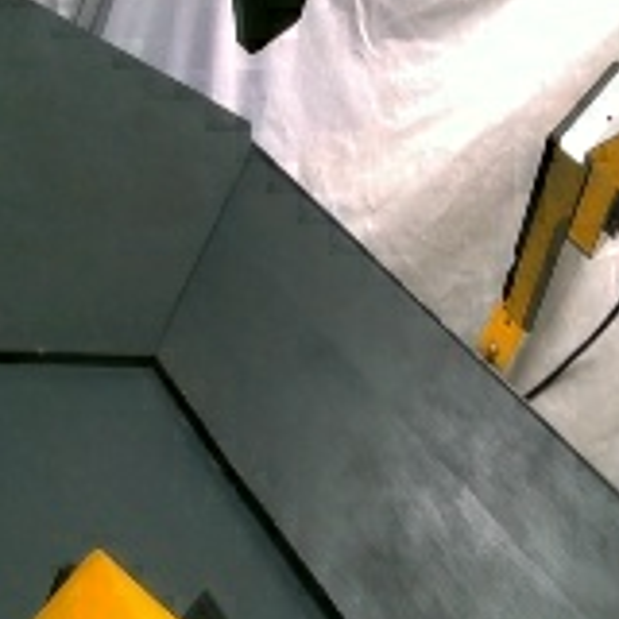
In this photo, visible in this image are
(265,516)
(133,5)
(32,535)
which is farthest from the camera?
(133,5)

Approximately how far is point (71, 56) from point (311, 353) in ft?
0.880

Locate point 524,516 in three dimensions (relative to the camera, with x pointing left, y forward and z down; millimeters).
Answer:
(-160, 447, 115)

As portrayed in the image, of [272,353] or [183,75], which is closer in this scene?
[272,353]

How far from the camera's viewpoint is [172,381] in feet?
1.718

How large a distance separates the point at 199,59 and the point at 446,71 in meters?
0.373

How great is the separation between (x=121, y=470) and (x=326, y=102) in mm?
463

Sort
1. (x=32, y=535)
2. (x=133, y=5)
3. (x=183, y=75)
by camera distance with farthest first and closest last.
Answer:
(x=133, y=5) > (x=183, y=75) > (x=32, y=535)

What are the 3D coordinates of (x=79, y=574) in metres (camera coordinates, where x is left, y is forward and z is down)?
(0.064, 0.177, 0.056)

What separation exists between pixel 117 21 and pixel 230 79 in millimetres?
243

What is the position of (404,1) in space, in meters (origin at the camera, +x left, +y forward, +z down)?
(-0.116, 0.721, -0.283)

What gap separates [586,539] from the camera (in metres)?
0.436

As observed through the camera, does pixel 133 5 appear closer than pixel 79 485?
No

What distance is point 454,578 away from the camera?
0.429m

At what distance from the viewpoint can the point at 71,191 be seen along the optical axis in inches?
18.93

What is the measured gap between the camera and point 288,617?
410mm

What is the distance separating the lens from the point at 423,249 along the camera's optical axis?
0.653 m

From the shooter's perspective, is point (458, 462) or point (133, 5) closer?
point (458, 462)

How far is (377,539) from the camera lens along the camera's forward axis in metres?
0.445

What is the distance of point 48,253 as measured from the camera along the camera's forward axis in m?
0.461

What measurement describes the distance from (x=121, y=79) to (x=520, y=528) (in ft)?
1.402

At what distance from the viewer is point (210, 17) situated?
86.0 centimetres

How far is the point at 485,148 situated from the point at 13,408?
18.46 inches
